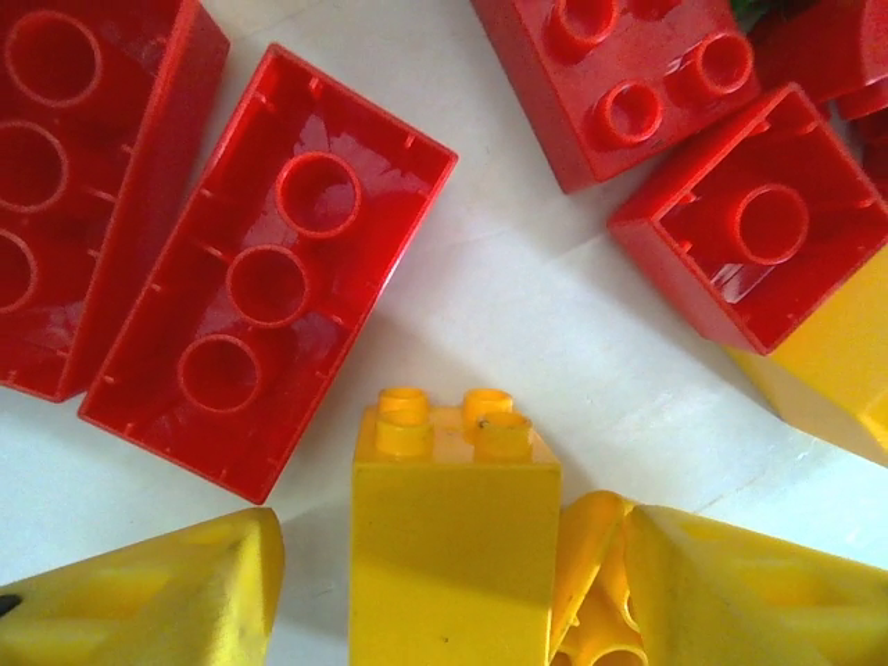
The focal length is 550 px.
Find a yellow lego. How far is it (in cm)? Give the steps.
Position in the image: (454, 484)
Endpoints: (351, 526), (557, 530)
Apparent size = √((557 - 351)² + (530 - 526)²) = 206 px
Real size ≈ 3.1 cm
Depth = focal length · real size / apparent size = 550 · 3.1 / 206 = 8.3 cm
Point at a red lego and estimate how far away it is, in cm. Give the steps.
Position in the image: (319, 186)
Endpoints: (172, 460), (364, 101)
Apparent size = √((364 - 172)² + (460 - 101)²) = 407 px
Real size ≈ 6.2 cm
Depth = focal length · real size / apparent size = 550 · 6.2 / 407 = 8.4 cm
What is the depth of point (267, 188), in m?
0.092
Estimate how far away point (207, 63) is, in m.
0.088
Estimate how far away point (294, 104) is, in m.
0.084
